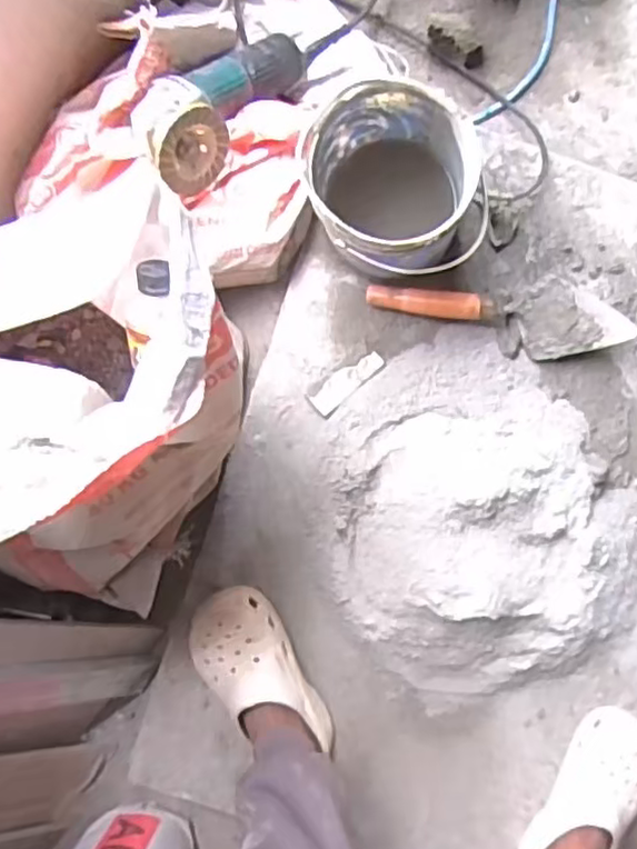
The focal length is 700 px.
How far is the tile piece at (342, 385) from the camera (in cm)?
88.2
